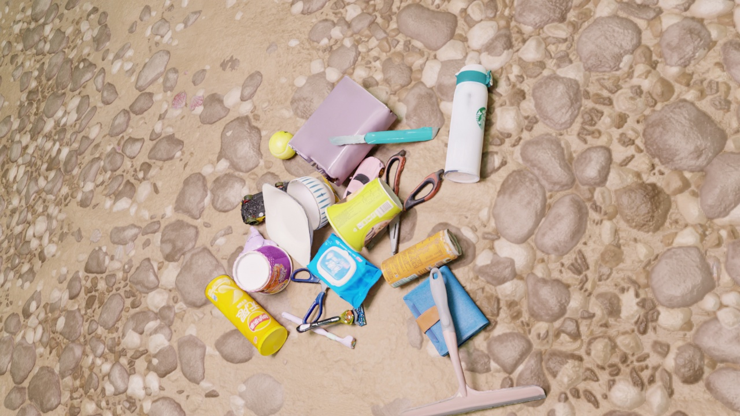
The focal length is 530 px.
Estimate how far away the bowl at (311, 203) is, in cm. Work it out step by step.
Endpoints: (295, 178), (325, 225)
Real size: about 11.8 cm
Apparent size = sqrt((325 - 295)^2 + (225 - 178)^2) = 56 px
Distance from the camera = focal length * real size / apparent size = 530 * 11.8 / 56 = 111.7 cm
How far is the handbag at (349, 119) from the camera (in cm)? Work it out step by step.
Endpoints: (373, 95), (313, 167)
Real size: about 19.9 cm
Apparent size = sqrt((373 - 313)^2 + (167 - 95)^2) = 94 px
Distance from the camera = focal length * real size / apparent size = 530 * 19.9 / 94 = 112.2 cm
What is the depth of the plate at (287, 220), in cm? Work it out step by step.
Endpoints: (276, 187), (298, 264)
Real size: about 17.0 cm
Apparent size = sqrt((298 - 276)^2 + (264 - 187)^2) = 80 px
Distance from the camera = focal length * real size / apparent size = 530 * 17.0 / 80 = 112.6 cm
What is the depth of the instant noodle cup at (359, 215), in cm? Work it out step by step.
Endpoints: (337, 235), (389, 186)
Real size: about 14.0 cm
Apparent size = sqrt((389 - 337)^2 + (235 - 186)^2) = 71 px
Distance from the camera = focal length * real size / apparent size = 530 * 14.0 / 71 = 104.5 cm
